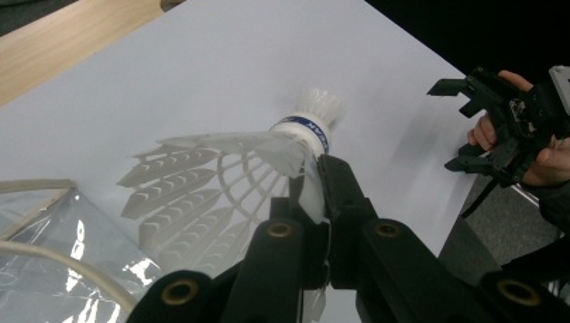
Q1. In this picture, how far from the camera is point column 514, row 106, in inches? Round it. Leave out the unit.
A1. 14

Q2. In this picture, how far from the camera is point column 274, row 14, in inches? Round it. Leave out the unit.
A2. 19

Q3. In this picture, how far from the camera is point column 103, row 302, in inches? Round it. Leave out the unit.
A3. 11

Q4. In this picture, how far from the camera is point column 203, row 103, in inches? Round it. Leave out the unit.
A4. 16

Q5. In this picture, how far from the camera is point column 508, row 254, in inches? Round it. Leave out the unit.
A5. 48

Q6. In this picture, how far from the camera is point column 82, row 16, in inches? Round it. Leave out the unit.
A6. 17

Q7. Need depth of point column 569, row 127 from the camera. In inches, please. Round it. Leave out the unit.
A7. 12

